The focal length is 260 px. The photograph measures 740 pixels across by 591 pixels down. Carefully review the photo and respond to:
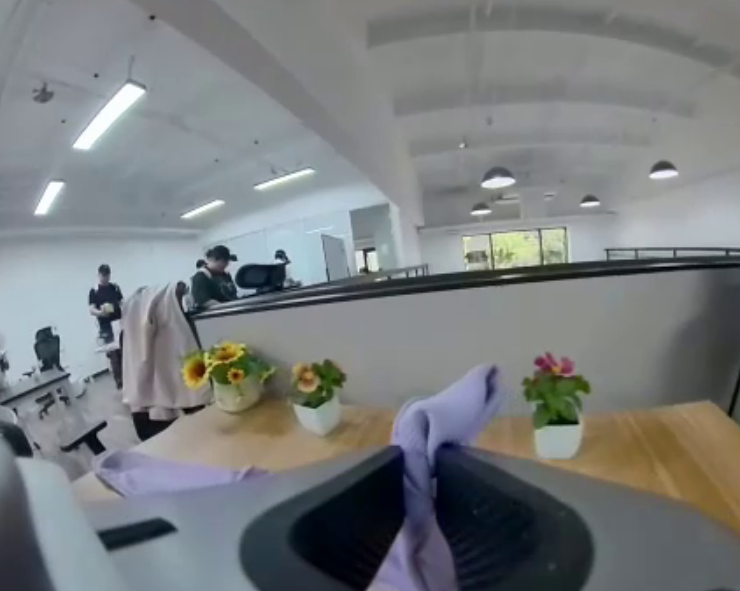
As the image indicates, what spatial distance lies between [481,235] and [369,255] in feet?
8.135

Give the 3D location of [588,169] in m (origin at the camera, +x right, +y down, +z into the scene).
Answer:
(4.635, -2.927, 4.351)

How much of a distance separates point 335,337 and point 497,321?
38.7 centimetres

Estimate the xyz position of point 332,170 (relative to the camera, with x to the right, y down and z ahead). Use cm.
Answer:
(-79.7, -248.6, 514.8)

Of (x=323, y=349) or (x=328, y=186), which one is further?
(x=328, y=186)

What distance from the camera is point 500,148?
432.1cm

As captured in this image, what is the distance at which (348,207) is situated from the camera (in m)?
5.103

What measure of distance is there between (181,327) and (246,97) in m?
3.359

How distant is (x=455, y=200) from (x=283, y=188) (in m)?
3.844

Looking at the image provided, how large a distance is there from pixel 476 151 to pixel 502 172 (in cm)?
162.6

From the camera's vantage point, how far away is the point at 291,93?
1.388m

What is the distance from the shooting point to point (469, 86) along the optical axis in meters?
3.027

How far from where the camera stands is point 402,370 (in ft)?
2.001

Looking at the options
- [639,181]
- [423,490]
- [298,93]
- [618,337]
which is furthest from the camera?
[639,181]

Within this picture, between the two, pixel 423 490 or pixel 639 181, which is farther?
pixel 639 181

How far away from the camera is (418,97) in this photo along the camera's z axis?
3.346 metres

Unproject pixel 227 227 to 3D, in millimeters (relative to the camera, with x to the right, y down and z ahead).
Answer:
(-3352, -1606, 5949)

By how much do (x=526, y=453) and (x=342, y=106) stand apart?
247.6 cm

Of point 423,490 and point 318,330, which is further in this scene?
point 318,330

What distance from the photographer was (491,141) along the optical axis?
14.078ft

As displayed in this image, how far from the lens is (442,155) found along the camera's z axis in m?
4.732

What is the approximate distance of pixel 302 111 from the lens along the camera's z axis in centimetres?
158.7

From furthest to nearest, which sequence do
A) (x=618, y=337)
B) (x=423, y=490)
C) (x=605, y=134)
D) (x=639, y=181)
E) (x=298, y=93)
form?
(x=639, y=181) > (x=605, y=134) > (x=298, y=93) > (x=618, y=337) > (x=423, y=490)
